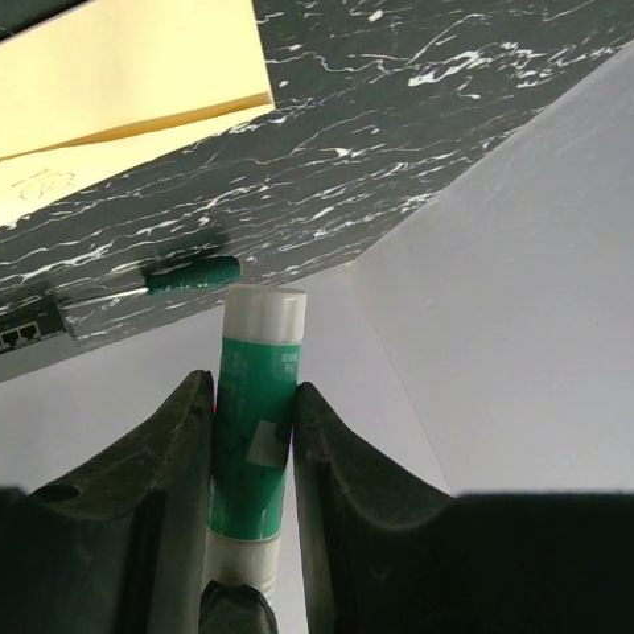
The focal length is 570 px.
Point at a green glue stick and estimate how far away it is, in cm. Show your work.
Pixel: (264, 309)
Edges: (239, 584), (266, 287)
Apparent size = sqrt((266 - 239)^2 + (584 - 287)^2) = 298 px
Physical size ≈ 7.3 cm
Depth = focal length * physical size / apparent size = 570 * 7.3 / 298 = 14.0 cm
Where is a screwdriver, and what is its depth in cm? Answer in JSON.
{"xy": [214, 271], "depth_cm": 50.7}
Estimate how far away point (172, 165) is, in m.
0.304
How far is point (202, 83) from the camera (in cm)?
23.2
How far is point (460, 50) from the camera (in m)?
0.301
